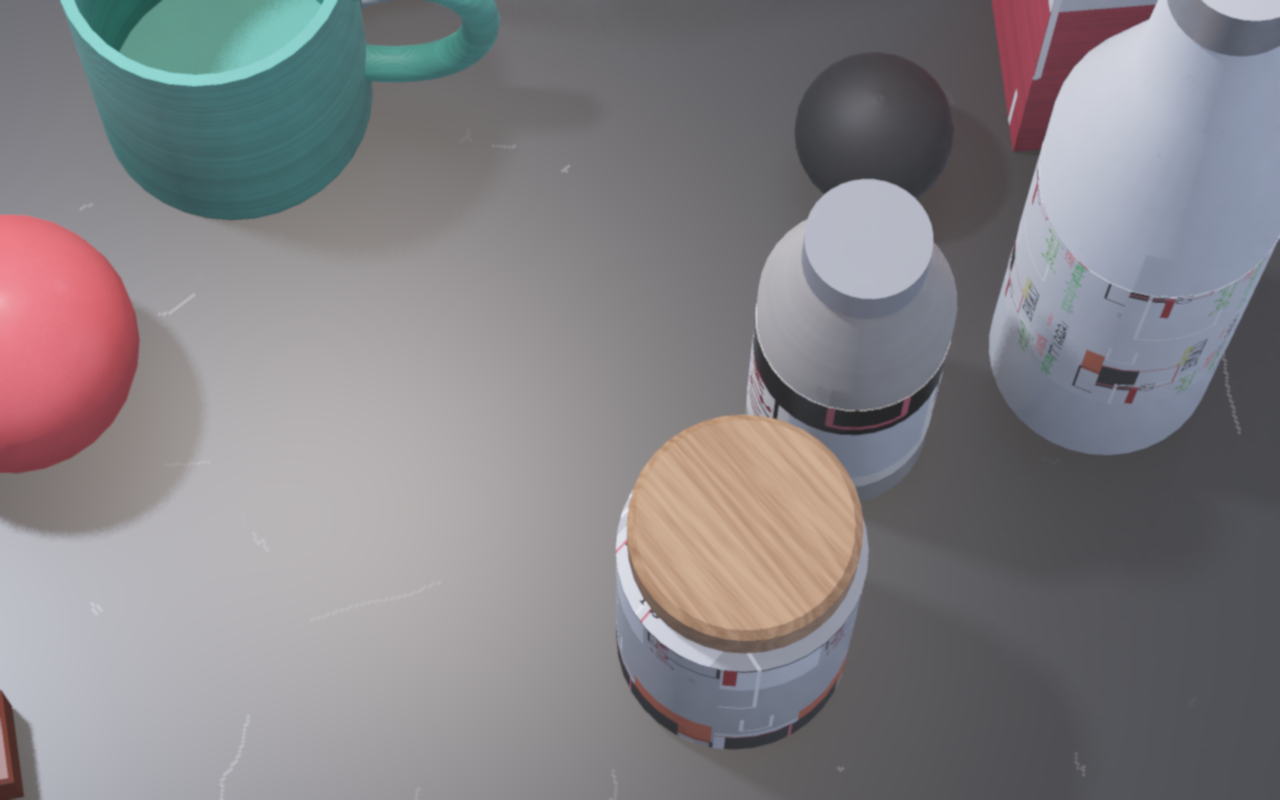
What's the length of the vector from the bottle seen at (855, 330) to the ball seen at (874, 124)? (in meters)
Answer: 0.106
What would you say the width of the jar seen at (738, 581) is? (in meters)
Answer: 0.059
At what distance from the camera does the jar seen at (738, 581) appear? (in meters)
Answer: 0.787
